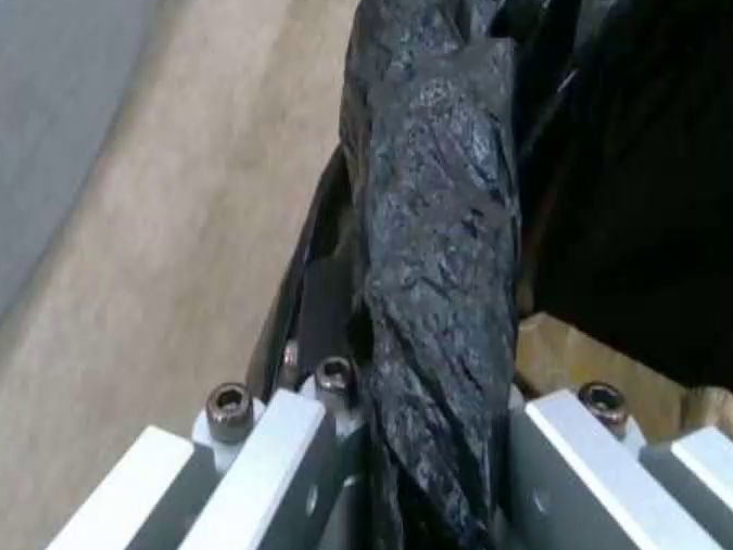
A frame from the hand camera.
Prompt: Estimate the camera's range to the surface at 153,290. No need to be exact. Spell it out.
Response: Forty-six centimetres.

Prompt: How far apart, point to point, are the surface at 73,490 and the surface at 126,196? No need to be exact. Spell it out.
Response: Twenty-one centimetres.

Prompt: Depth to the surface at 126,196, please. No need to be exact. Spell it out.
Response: Forty-nine centimetres.

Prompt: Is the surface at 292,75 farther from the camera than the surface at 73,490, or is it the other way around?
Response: The surface at 292,75.

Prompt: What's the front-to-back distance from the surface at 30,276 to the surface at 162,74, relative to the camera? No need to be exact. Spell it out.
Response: Eleven centimetres.

